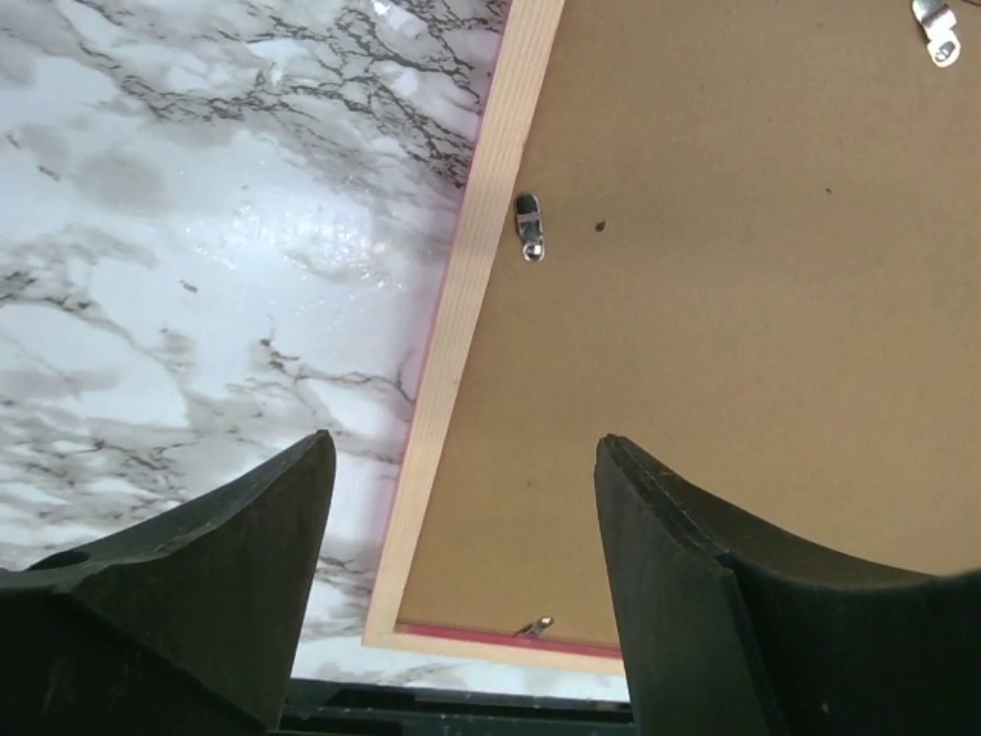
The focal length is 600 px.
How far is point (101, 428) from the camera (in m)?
0.25
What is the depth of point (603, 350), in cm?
23.9
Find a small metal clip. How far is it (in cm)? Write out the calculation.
Position in the image: (526, 206)
Edges: (525, 193), (533, 262)
Apparent size = √((533 - 525)² + (262 - 193)²) = 69 px
Actual size ≈ 2.4 cm
Depth = focal length × actual size / apparent size = 600 × 2.4 / 69 = 20.9 cm
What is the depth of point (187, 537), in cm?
8.3
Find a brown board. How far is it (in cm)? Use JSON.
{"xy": [751, 302], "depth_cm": 23.0}
